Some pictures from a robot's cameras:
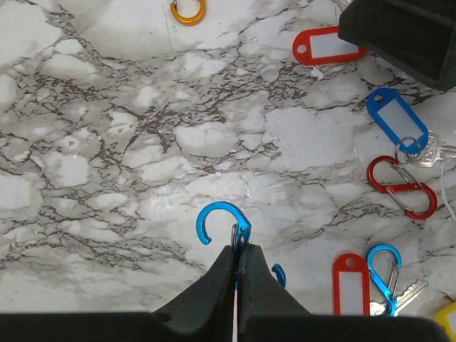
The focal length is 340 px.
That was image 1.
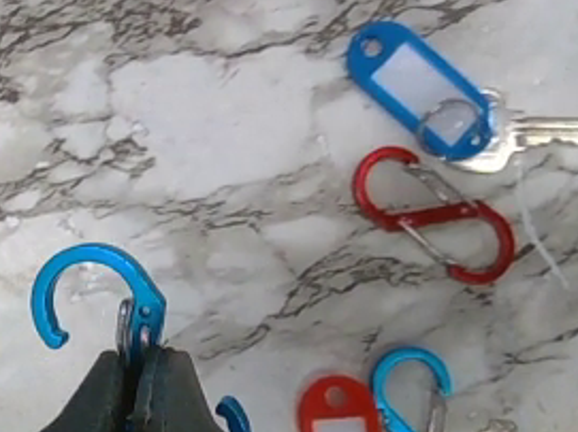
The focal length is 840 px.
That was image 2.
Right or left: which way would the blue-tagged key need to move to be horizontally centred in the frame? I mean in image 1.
left
